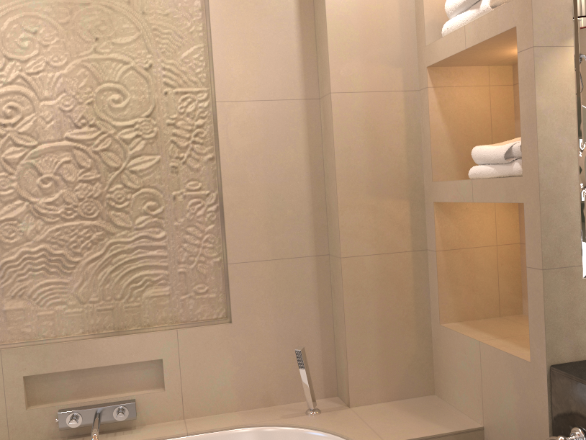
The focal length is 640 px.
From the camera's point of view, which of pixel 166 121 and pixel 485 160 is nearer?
pixel 485 160

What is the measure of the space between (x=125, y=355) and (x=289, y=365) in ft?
2.14

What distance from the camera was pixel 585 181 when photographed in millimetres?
1862

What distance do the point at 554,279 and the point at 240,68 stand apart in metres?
1.41

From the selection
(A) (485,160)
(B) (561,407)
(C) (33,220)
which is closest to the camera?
(B) (561,407)

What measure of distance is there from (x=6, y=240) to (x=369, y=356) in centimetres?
145

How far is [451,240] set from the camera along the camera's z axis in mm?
2523

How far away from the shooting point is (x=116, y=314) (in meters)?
2.47

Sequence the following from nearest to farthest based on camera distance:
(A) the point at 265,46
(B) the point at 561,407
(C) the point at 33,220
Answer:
(B) the point at 561,407
(C) the point at 33,220
(A) the point at 265,46

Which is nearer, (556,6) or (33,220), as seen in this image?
(556,6)

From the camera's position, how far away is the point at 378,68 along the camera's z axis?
8.22 ft

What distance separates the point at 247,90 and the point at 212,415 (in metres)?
1.30

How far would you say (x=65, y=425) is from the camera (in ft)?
7.80

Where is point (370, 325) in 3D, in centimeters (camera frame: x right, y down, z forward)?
(31, 42, 253)

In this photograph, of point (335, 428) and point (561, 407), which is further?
point (335, 428)

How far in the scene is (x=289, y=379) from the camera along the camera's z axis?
262 centimetres

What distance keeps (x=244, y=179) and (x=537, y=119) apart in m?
1.16

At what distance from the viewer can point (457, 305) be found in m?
2.54

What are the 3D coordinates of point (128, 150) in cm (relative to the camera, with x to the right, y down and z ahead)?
(-63, -27, 247)

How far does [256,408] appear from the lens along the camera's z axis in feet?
8.49

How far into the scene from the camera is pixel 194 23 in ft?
8.23

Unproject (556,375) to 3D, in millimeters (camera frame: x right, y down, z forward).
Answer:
(756, 447, 1819)

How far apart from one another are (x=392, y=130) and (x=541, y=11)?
0.81m
